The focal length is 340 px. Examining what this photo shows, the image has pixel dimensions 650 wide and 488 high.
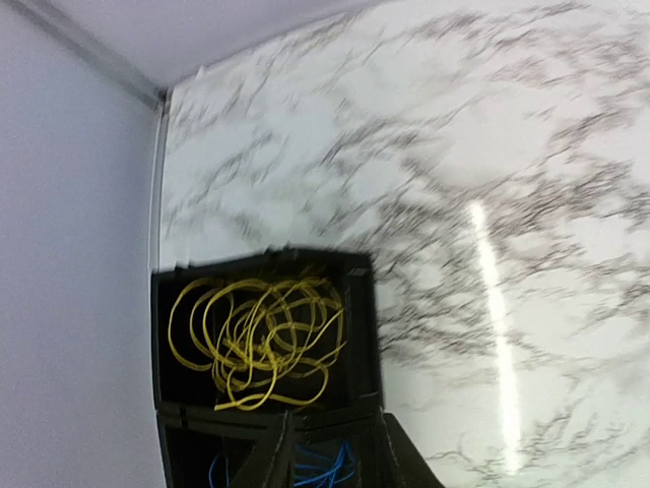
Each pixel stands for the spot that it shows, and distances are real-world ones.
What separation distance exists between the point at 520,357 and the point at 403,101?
0.255 m

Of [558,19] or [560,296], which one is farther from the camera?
[558,19]

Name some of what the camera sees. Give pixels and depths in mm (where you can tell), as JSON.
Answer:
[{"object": "yellow cable", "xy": [254, 341]}, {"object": "side wall", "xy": [71, 254], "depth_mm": 320}, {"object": "blue cable", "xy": [335, 469]}]

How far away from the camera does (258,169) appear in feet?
1.147

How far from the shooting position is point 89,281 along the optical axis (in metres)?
0.340

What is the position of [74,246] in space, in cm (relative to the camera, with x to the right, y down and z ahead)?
(-30.2, -0.5, 32.6)

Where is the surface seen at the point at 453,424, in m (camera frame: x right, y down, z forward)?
(0.097, 0.138, 0.238)

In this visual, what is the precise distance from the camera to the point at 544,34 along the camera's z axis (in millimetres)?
274

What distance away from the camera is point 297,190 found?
12.91 inches

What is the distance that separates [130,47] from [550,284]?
583 millimetres

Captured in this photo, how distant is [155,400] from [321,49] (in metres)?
0.404

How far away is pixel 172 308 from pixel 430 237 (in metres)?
0.223

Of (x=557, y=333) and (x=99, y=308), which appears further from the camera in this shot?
(x=99, y=308)

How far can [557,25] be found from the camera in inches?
10.63

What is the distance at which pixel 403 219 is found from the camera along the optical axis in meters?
0.287

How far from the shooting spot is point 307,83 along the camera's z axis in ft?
1.164

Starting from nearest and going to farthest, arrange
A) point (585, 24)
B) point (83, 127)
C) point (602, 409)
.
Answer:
point (602, 409) < point (585, 24) < point (83, 127)

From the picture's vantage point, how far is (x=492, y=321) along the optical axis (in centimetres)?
24.6
